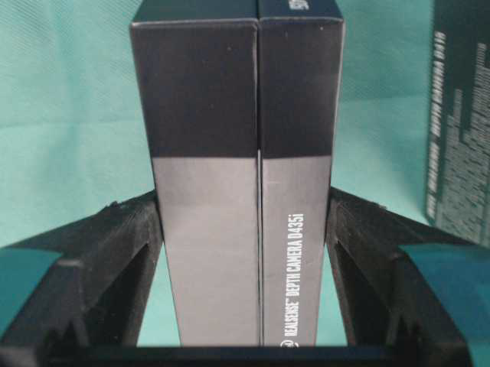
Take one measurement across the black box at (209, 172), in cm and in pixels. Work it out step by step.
True size ≈ 2.9 cm
Edge pixels: (154, 173), (257, 172)
Apparent size = √((257 - 154)² + (173 - 172)²) = 103 px
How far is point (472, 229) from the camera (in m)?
0.225
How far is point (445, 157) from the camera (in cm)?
24.0
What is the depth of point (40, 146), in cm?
24.4
